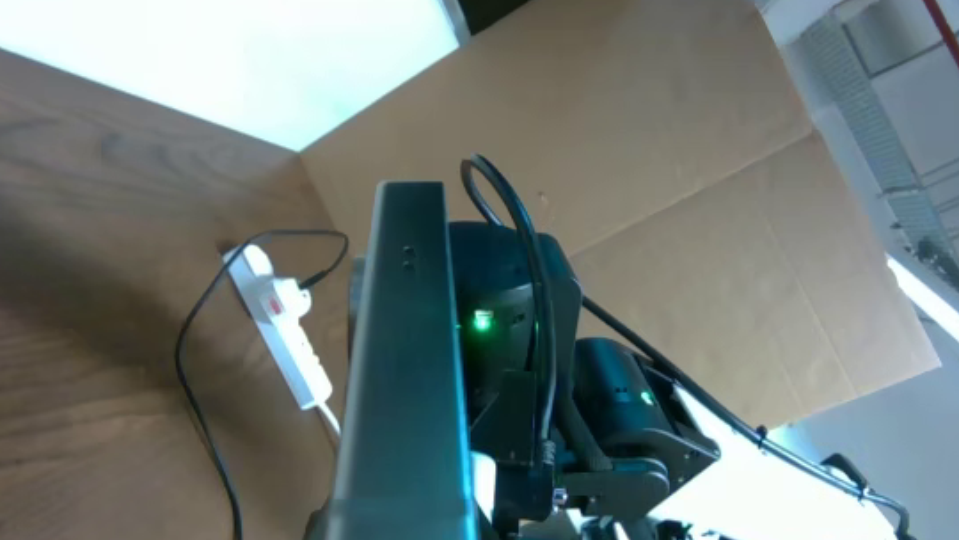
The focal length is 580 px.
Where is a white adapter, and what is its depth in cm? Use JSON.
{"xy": [277, 301], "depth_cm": 64.7}
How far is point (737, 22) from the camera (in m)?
0.877
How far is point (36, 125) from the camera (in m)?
0.497
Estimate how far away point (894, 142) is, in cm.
266.9
